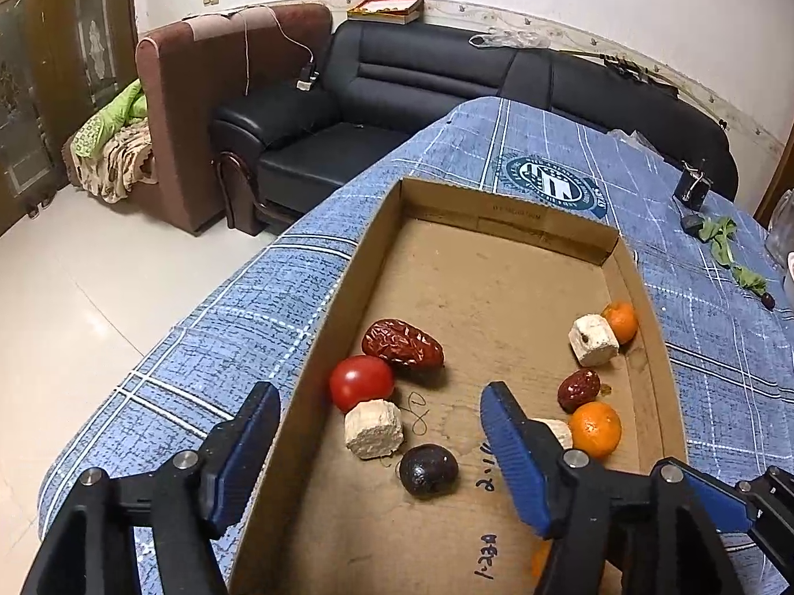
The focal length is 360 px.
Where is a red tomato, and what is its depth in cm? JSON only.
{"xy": [362, 377], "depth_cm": 16.5}
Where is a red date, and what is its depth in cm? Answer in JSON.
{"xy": [394, 341], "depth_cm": 18.3}
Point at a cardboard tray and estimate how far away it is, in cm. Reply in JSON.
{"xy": [342, 560], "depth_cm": 12.6}
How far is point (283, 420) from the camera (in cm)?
13.6
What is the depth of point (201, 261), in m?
1.363
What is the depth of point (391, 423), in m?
0.151
